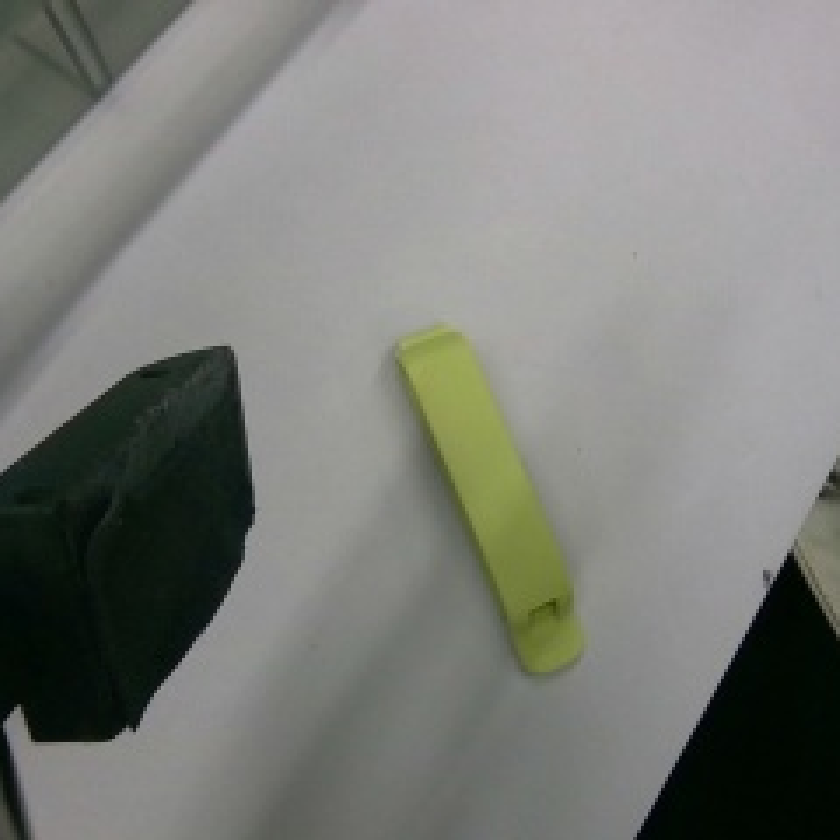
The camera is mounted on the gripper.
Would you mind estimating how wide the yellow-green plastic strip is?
14 millimeters

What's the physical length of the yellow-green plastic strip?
69 millimeters

